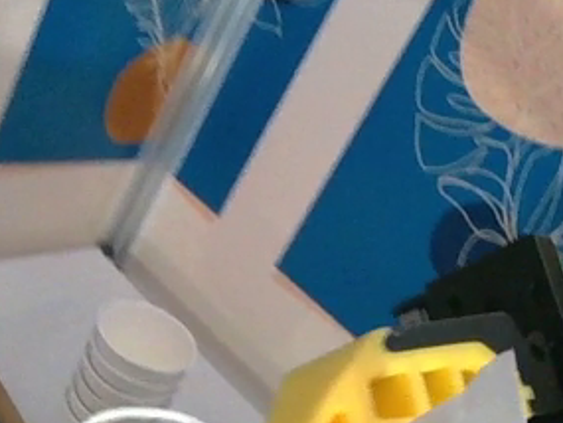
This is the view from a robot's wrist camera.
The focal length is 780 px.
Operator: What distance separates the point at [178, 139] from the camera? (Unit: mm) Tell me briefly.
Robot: The depth of the point at [178, 139] is 1090 millimetres.
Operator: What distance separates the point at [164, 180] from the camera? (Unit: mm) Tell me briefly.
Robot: The depth of the point at [164, 180] is 1117 millimetres.
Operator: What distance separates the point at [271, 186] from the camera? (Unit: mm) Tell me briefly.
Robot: The depth of the point at [271, 186] is 1026 millimetres.
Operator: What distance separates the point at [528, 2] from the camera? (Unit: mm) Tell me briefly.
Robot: The depth of the point at [528, 2] is 832 millimetres.
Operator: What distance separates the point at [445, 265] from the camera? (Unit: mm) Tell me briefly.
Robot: The depth of the point at [445, 265] is 903 millimetres.
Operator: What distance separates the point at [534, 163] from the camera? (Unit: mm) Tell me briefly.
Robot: The depth of the point at [534, 163] is 841 millimetres.
